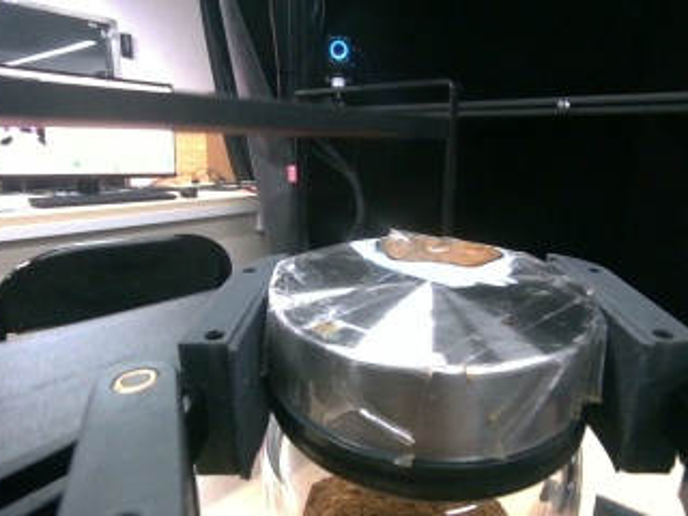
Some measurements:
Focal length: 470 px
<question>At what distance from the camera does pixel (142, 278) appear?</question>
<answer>I'd say 95.6cm.</answer>
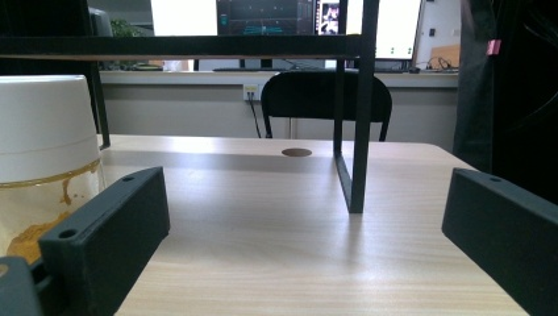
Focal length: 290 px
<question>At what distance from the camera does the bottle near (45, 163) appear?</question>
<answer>I'd say 15.0cm.</answer>
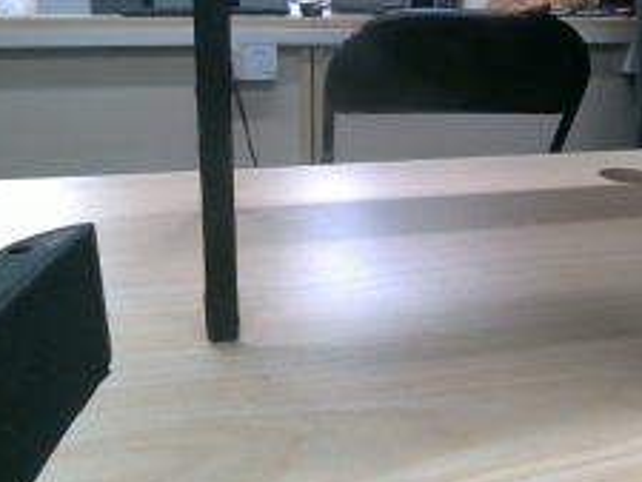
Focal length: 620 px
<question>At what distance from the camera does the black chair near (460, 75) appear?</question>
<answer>I'd say 100.1cm.</answer>
